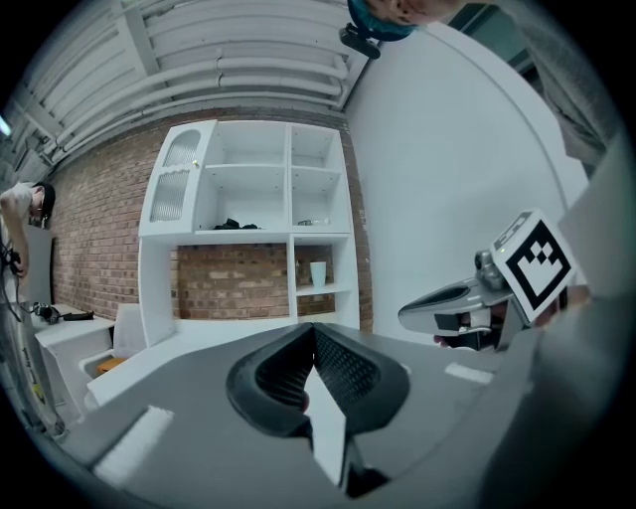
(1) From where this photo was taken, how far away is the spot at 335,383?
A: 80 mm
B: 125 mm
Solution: A
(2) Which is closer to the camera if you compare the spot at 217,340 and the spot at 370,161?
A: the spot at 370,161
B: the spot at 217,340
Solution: B
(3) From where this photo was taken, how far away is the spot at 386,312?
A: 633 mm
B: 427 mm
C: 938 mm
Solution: C
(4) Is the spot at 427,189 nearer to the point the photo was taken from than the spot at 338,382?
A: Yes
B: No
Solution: B
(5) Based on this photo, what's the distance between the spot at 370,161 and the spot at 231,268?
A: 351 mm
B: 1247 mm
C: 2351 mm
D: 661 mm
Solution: B
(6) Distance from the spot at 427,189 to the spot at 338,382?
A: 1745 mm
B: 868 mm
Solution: B
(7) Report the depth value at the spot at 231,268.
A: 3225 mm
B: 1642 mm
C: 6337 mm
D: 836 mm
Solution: D
